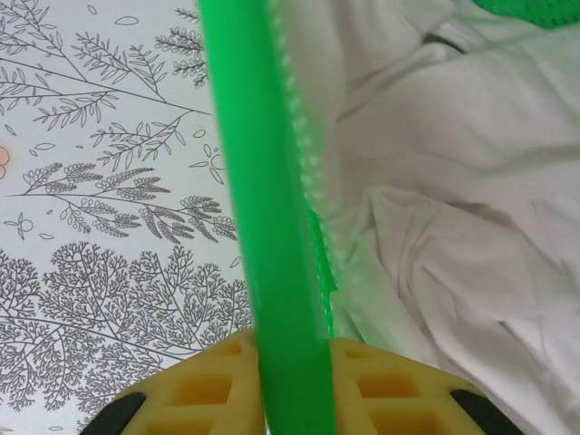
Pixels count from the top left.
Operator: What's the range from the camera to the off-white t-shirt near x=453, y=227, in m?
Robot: About 0.185 metres from the camera.
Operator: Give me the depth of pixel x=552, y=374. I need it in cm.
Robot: Estimated at 18.3 centimetres.
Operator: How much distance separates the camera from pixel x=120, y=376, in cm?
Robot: 16.9 centimetres or so.
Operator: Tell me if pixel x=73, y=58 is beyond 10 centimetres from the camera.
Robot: Yes.
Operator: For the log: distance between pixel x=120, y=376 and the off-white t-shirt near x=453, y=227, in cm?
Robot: ~18.3 centimetres
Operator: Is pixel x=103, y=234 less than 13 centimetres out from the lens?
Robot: No.
